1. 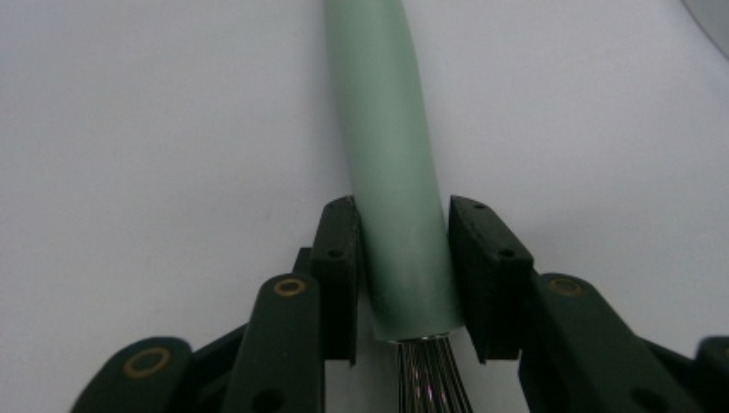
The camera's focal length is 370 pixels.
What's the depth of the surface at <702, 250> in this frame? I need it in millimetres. 112
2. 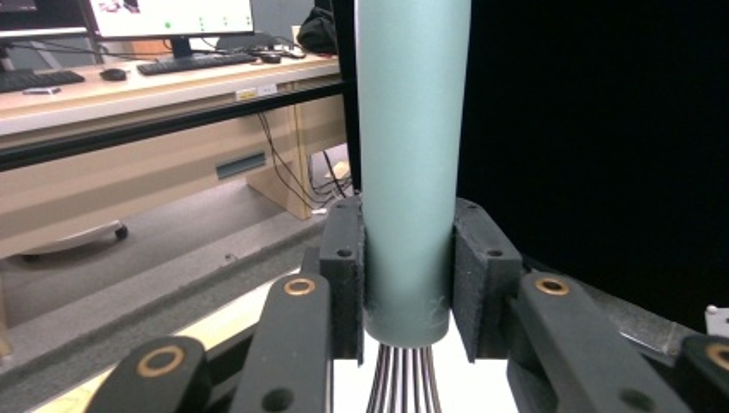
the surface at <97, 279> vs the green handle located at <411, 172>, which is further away surface at <97, 279>
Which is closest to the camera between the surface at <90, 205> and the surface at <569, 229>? surface at <569, 229>
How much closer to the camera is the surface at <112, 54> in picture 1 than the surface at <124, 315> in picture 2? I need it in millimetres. 1236
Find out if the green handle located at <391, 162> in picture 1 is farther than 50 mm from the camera Yes
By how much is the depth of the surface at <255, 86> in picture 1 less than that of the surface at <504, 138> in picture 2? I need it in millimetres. 806
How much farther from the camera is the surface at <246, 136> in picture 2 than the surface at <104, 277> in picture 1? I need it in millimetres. 1405
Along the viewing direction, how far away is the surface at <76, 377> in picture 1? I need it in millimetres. 106
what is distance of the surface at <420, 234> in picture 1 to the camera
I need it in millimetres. 83
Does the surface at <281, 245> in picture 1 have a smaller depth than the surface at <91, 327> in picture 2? Yes
